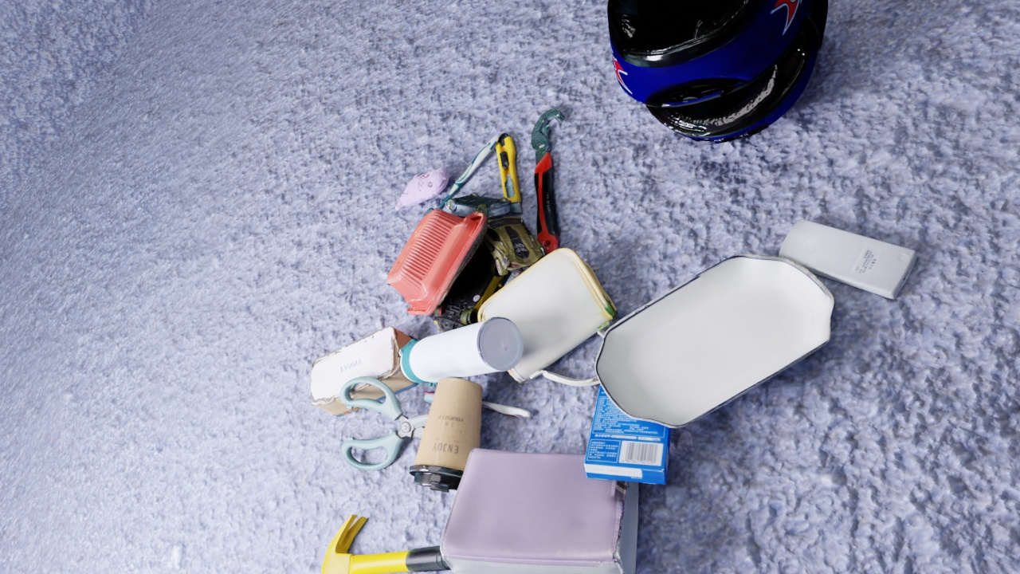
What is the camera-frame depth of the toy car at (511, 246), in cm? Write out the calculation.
Edges: (502, 216), (523, 269)
Physical span across the line of sight ≈ 8.1 cm
Apparent span = sqrt((523 - 502)^2 + (269 - 216)^2) = 57 px
Focal length ≈ 730 px
Distance = focal length * physical span / apparent span = 730 * 8.1 / 57 = 103.7 cm
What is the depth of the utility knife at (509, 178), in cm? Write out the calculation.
Edges: (504, 133), (514, 212)
Physical span across the line of sight ≈ 12.7 cm
Apparent span = sqrt((514 - 504)^2 + (212 - 133)^2) = 80 px
Distance = focal length * physical span / apparent span = 730 * 12.7 / 80 = 115.9 cm
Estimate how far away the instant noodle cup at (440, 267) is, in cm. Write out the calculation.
Edges: (476, 211), (409, 314)
Physical span across the line of sight ≈ 18.0 cm
Apparent span = sqrt((476 - 409)^2 + (314 - 211)^2) = 123 px
Distance = focal length * physical span / apparent span = 730 * 18.0 / 123 = 106.8 cm
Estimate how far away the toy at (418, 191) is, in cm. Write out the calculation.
Edges: (397, 201), (448, 181)
Physical span across the line of sight ≈ 9.2 cm
Apparent span = sqrt((448 - 397)^2 + (201 - 181)^2) = 55 px
Distance = focal length * physical span / apparent span = 730 * 9.2 / 55 = 122.1 cm
